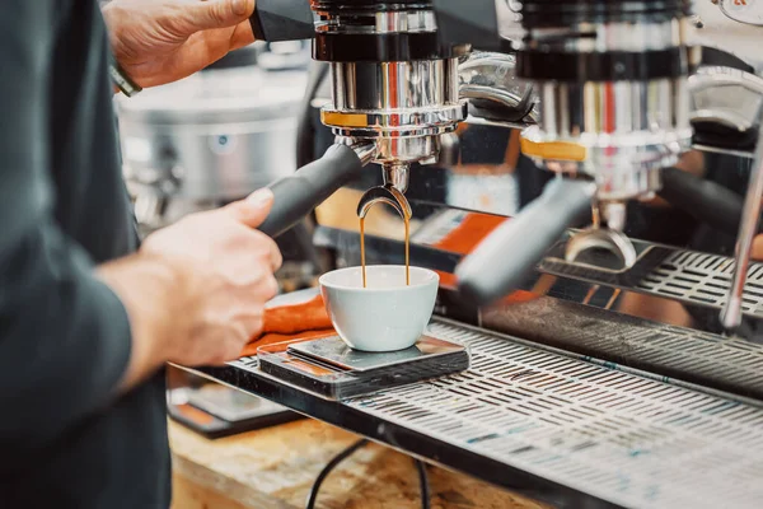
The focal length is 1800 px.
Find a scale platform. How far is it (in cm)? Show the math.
Position in the image: (359, 365)
Edge pixels: (260, 368), (468, 363)
Size in pixels = √((468 - 260)² + (368 - 363)²) = 208 px
Real size ≈ 16.0 cm
Depth = focal length · real size / size in pixels = 1800 · 16.0 / 208 = 138.5 cm
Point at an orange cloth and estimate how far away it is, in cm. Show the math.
Position in the image: (291, 320)
Edge pixels: (242, 351), (324, 306)
Size in pixels = √((324 - 242)² + (351 - 306)²) = 94 px
Real size ≈ 7.9 cm
Depth = focal length · real size / size in pixels = 1800 · 7.9 / 94 = 151.3 cm
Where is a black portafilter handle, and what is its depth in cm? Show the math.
Position in the image: (523, 241)
Edge pixels: (463, 297), (588, 181)
Size in pixels = √((588 - 463)² + (297 - 181)²) = 171 px
Real size ≈ 10.6 cm
Depth = focal length · real size / size in pixels = 1800 · 10.6 / 171 = 111.6 cm
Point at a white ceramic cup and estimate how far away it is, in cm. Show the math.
Position in the image: (379, 306)
Edge pixels: (326, 306), (434, 306)
Size in pixels = 434 - 326 = 108 px
Real size ≈ 8.4 cm
Depth = focal length · real size / size in pixels = 1800 · 8.4 / 108 = 140.0 cm
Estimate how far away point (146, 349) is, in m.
1.09
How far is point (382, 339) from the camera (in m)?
1.39
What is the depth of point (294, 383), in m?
1.36
